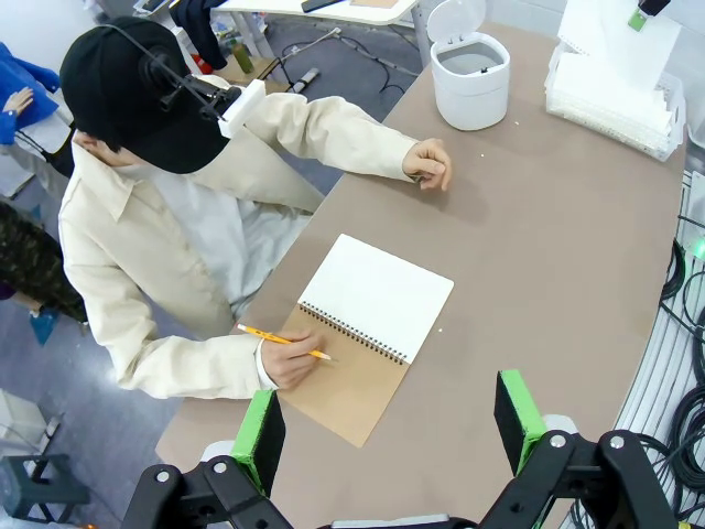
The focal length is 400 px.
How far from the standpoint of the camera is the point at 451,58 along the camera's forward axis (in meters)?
0.660

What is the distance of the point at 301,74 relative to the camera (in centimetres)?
225.2

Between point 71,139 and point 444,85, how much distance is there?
153.2 centimetres

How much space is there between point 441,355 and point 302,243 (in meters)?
0.302

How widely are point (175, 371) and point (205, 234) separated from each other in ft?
0.758

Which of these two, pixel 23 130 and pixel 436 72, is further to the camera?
pixel 23 130

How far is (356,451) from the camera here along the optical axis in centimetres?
52.8

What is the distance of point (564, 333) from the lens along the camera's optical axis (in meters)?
0.523

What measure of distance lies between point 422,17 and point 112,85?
1097 millimetres

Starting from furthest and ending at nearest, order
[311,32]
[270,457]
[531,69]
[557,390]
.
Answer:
[311,32], [531,69], [557,390], [270,457]

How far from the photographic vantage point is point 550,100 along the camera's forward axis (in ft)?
2.140

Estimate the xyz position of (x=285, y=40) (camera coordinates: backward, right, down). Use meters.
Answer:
(-2.456, -0.464, -1.611)

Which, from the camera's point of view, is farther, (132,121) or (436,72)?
(436,72)

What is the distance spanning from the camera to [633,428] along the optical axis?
0.549 metres

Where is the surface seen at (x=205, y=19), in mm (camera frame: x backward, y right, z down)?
(-1302, -586, -1003)

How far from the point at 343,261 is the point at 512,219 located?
0.941 ft

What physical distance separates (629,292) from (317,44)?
2.476 metres

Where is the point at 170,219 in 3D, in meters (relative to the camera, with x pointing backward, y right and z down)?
(-0.578, -0.285, -0.079)

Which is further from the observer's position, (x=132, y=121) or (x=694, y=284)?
(x=694, y=284)

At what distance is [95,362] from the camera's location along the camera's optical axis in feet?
5.663

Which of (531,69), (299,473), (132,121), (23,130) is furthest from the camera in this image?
(23,130)

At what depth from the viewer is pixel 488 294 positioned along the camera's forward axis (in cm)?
57.3

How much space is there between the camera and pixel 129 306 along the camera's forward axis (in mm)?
570
